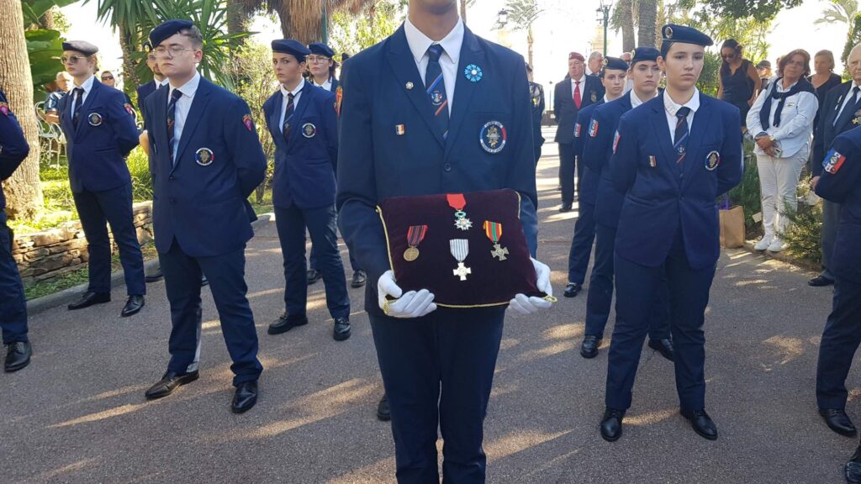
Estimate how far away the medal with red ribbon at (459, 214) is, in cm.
181.1
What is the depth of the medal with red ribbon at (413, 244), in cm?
179.2
